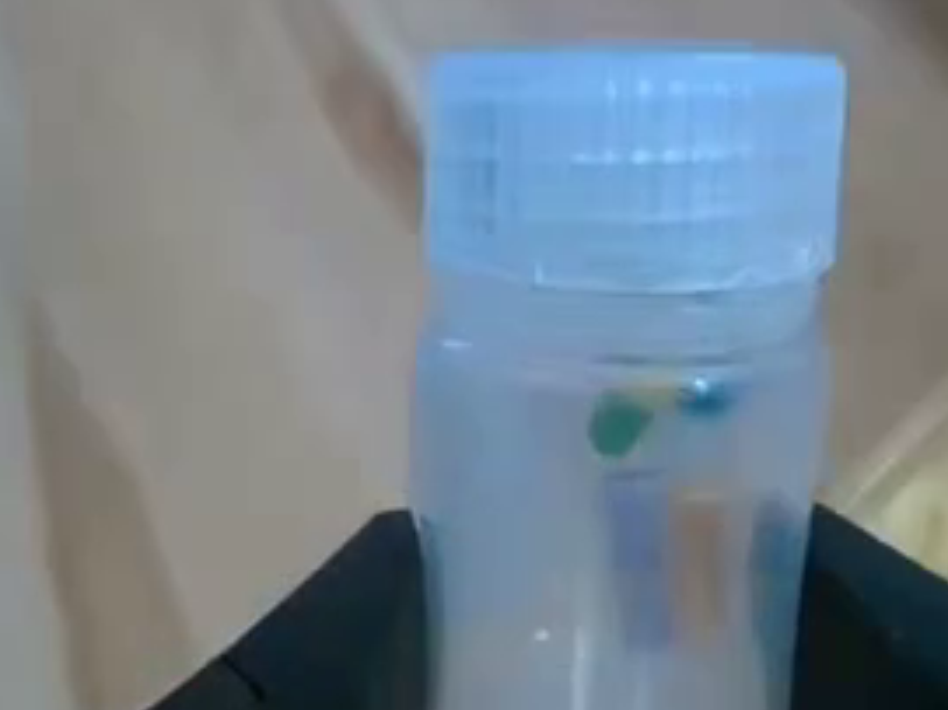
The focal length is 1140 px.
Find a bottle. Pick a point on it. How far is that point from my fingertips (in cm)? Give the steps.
Where the fingertips would meet: at (607, 555), depth ≈ 10.9 cm
Bottle: at (631, 166), depth ≈ 8.0 cm
Forward = object depth − fingertip depth = 8.0 − 10.9 = -2.9 cm
Right of the fingertips ≈ -0.1 cm
Down from the fingertips ≈ -3.2 cm
Straight-line distance = √(forward² + right² + down²) = √((-2.9)² + (-0.1)² + (-3.2)²) = 4.3 cm
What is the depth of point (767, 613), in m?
0.091
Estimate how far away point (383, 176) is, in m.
0.248
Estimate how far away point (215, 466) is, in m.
0.241
